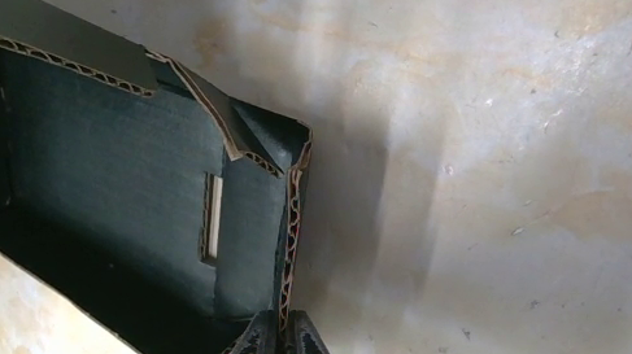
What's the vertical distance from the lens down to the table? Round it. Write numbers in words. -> twelve centimetres
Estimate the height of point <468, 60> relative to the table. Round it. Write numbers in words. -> zero centimetres
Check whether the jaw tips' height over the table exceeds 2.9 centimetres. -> no
